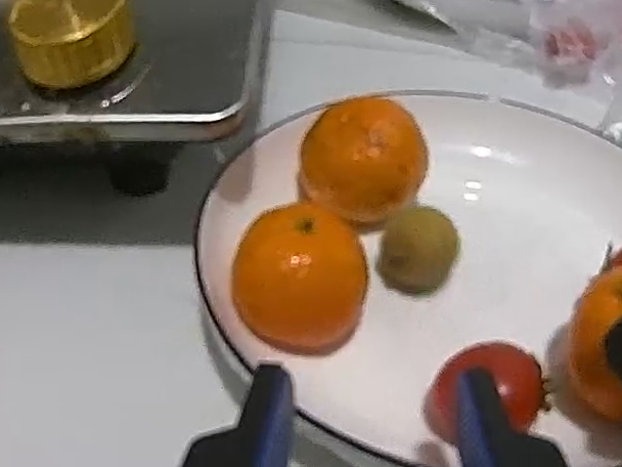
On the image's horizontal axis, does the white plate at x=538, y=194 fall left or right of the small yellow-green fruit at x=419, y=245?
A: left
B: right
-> B
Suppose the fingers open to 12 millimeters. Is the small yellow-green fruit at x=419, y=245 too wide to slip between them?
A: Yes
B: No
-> A
